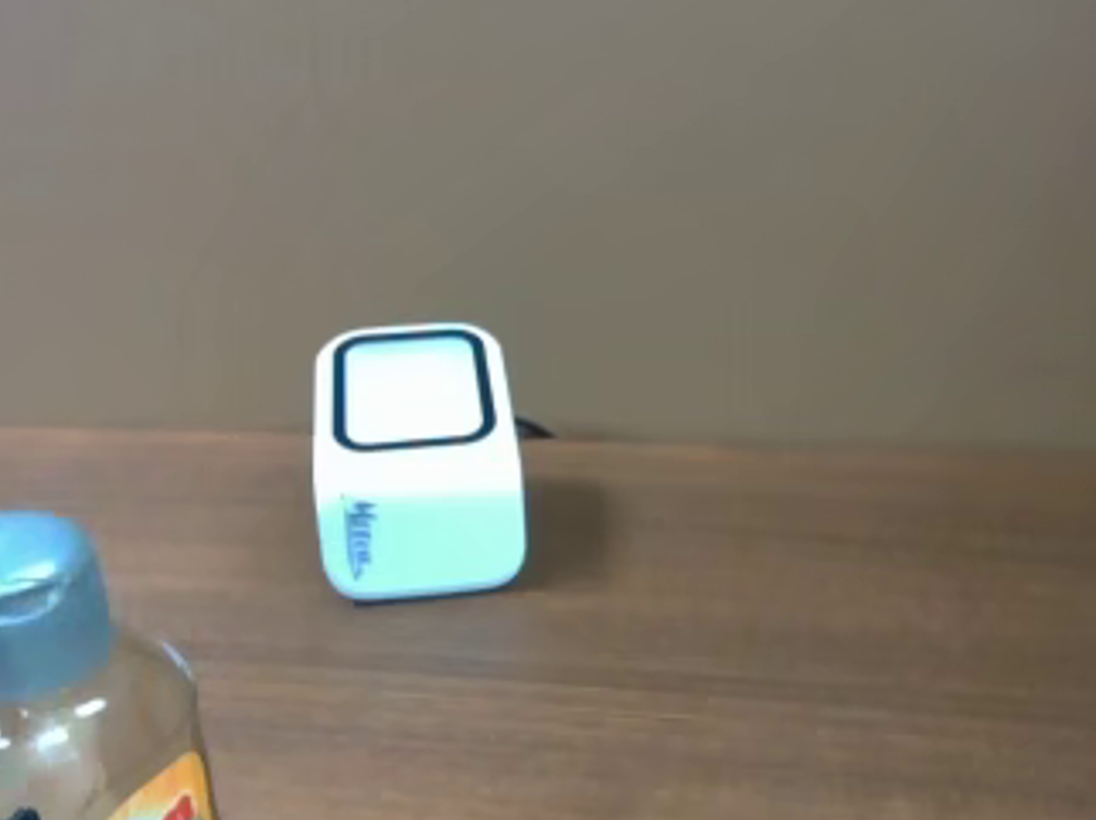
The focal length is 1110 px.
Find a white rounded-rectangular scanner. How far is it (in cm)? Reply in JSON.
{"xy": [413, 420], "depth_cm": 49.9}
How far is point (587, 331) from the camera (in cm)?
62.1
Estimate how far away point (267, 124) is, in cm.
58.9
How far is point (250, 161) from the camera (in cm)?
59.8
